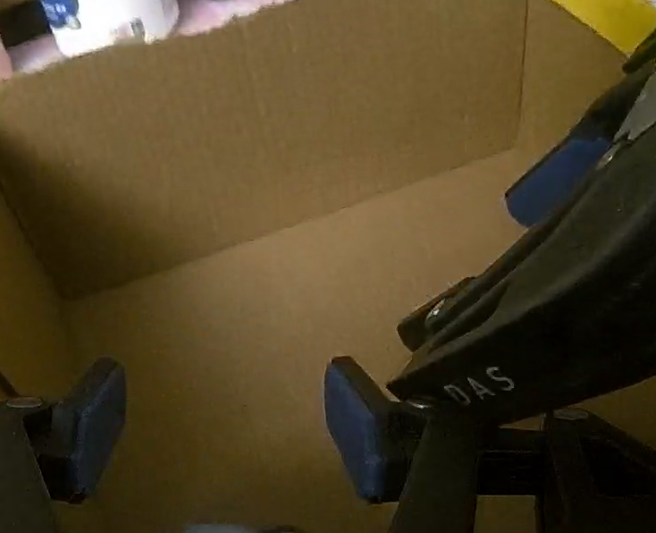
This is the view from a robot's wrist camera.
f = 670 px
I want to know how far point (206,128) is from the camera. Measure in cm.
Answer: The camera is 24.7 cm from point (206,128).
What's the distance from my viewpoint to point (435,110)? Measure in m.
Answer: Its depth is about 0.287 m.
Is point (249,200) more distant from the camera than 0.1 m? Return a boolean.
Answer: true
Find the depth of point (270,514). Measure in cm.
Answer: Roughly 22.2 cm.
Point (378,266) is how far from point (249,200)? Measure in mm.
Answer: 62 mm or so.
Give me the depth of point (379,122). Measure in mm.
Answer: Its depth is about 279 mm.
